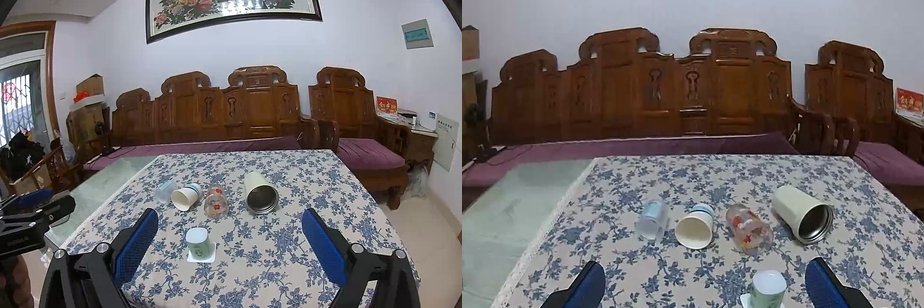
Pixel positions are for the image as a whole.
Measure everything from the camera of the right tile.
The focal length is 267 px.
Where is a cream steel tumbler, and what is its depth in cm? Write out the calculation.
Position in the image: (802, 213)
Edge pixels: (791, 230), (810, 195)
Apparent size = √((810 - 791)² + (230 - 195)²) = 40 px
Physical size ≈ 8.0 cm
Depth = focal length · physical size / apparent size = 267 · 8.0 / 40 = 53.4 cm
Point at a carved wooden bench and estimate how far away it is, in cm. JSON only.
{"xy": [681, 98], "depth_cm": 151.5}
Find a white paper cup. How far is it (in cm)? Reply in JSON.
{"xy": [693, 230], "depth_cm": 50.2}
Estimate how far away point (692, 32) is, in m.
1.421
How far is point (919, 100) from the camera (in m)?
1.445
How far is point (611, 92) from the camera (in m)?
1.494
